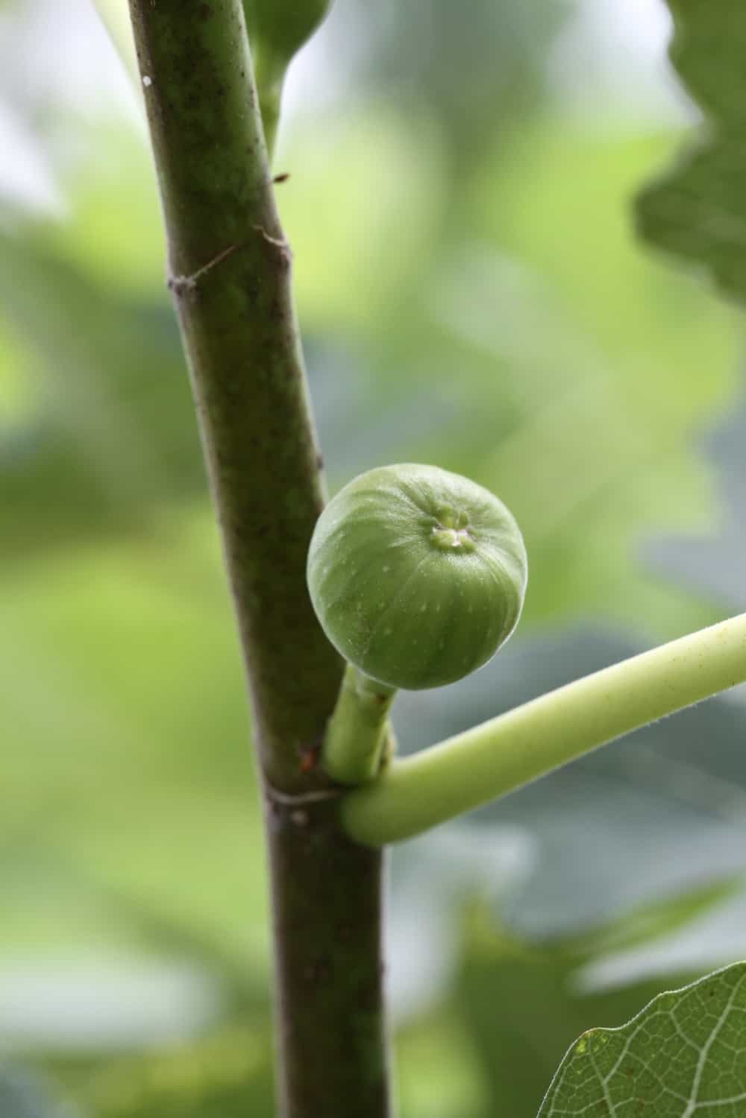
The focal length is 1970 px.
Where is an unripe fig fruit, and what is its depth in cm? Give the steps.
Position in the image: (417, 575)
Opposite edges: (377, 469), (455, 677)
Apparent size = √((455 − 377)² + (677 − 469)²) = 222 px
True size ≈ 2.3 cm
Depth = focal length × true size ÷ apparent size = 1970 × 2.3 ÷ 222 = 20.4 cm
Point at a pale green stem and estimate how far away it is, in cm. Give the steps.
Position in the image: (357, 729)
Opposite edges: (347, 782), (367, 677)
Apparent size = √((367 − 347)² + (782 − 677)²) = 107 px
True size ≈ 1.3 cm
Depth = focal length × true size ÷ apparent size = 1970 × 1.3 ÷ 107 = 23.9 cm
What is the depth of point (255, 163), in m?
0.21
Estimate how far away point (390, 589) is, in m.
0.20
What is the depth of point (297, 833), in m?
0.25
